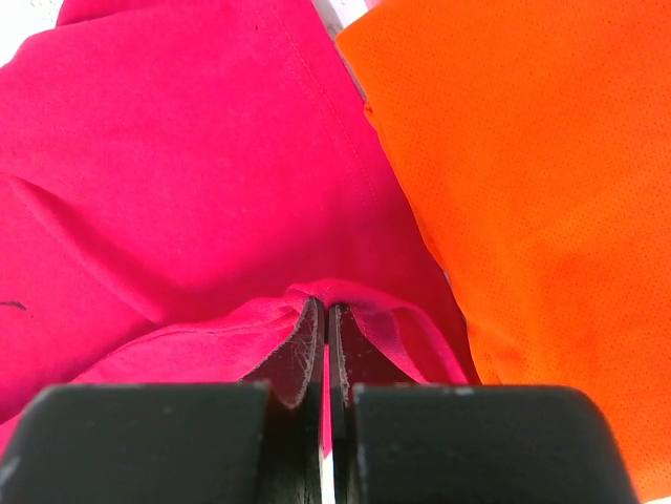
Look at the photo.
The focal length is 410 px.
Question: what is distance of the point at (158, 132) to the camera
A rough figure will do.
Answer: ~202 mm.

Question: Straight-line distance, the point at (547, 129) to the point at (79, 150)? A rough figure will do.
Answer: ~220 mm.

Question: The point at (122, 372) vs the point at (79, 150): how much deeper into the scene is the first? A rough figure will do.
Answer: ~43 mm.

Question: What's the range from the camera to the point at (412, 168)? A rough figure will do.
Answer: ~134 mm.

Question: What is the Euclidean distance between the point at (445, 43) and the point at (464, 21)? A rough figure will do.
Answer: ~8 mm.

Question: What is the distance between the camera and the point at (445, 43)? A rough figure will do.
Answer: ~123 mm.

